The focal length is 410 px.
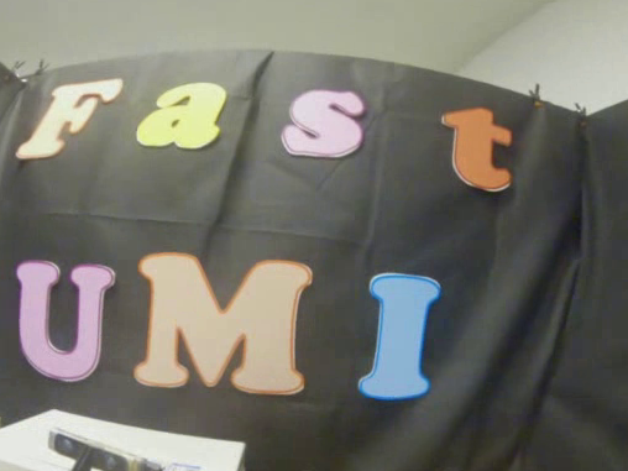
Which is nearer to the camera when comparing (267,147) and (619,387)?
(619,387)

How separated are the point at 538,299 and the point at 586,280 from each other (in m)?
0.141

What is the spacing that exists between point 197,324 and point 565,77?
1572mm

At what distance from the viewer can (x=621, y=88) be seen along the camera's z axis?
912 millimetres

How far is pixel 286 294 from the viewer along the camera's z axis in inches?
32.67

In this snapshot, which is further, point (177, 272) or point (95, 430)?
point (177, 272)

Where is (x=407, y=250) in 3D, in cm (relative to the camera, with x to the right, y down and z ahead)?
(21.0, 3.5, 88.2)

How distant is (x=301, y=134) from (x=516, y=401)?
3.001 feet

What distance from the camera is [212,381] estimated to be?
764mm

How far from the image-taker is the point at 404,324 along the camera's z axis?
0.832 metres

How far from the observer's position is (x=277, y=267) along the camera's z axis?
0.848 metres

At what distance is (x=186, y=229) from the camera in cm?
86.5

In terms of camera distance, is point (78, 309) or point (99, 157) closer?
point (78, 309)

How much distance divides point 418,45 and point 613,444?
7.905 feet

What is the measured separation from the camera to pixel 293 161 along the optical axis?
0.934 metres

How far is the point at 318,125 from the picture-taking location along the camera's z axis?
0.968 meters

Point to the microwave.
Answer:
(29, 465)

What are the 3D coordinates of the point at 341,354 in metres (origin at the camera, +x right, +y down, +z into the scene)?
(0.058, 0.285, 0.806)
